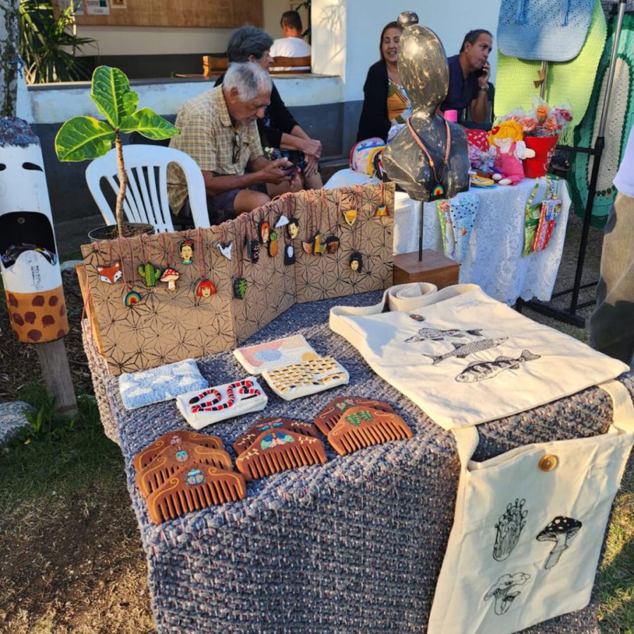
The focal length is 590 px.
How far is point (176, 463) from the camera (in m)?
0.924
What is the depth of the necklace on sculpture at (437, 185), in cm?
146.6
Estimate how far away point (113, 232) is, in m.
1.360
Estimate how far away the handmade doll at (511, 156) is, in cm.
265.4
